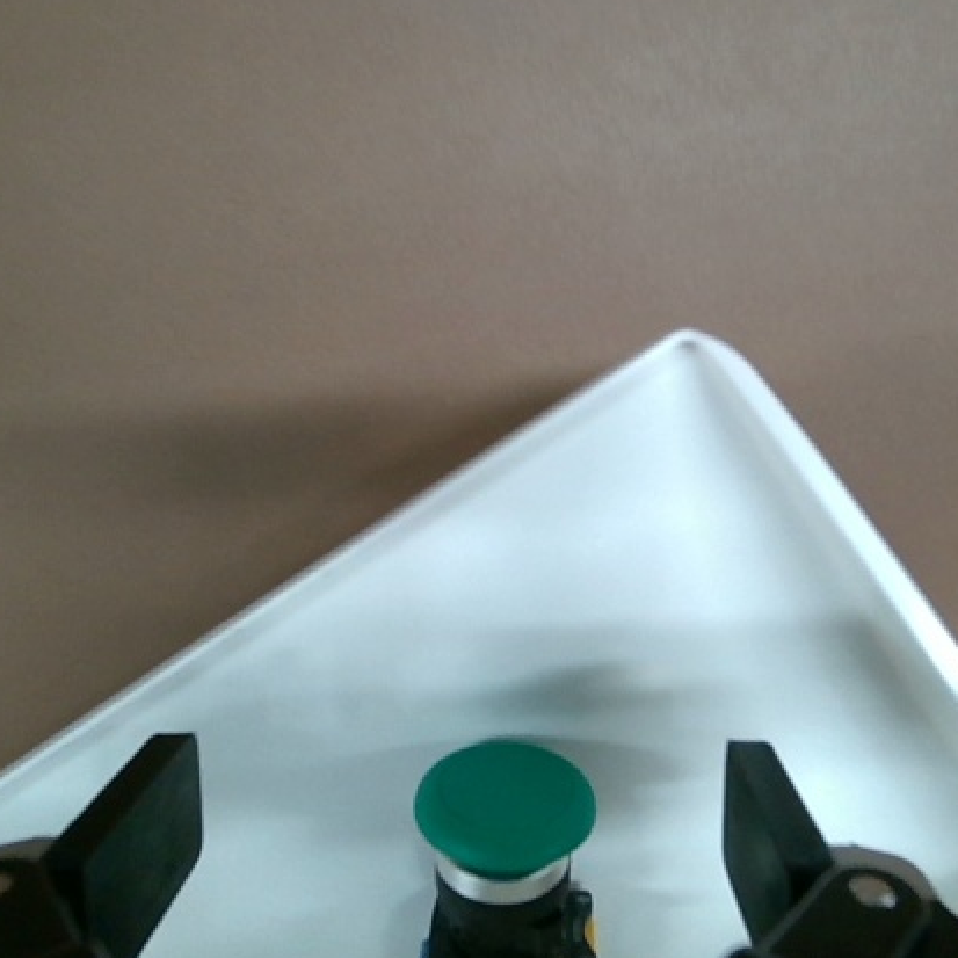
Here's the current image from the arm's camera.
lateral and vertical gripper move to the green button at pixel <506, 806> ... Right: 0.6 centimetres; down: 2.0 centimetres.
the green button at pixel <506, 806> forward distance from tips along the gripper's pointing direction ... 2.2 centimetres.
